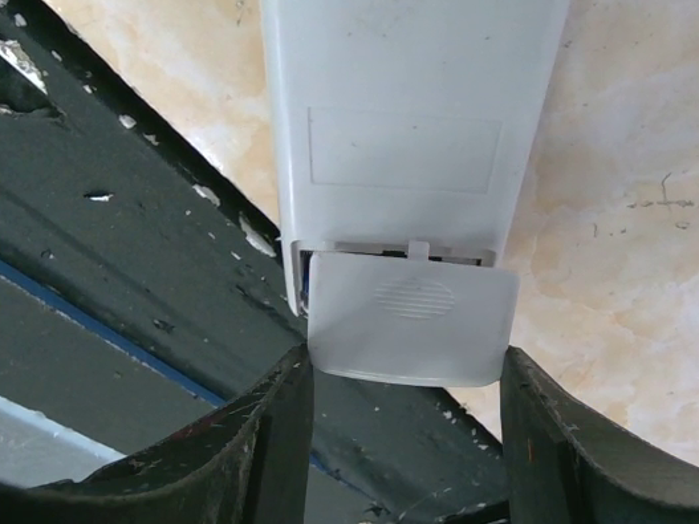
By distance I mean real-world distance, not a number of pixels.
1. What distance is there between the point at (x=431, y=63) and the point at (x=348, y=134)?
2.2 centimetres
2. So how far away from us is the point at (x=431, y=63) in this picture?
10.4 centimetres
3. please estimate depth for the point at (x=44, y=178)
14.8 centimetres
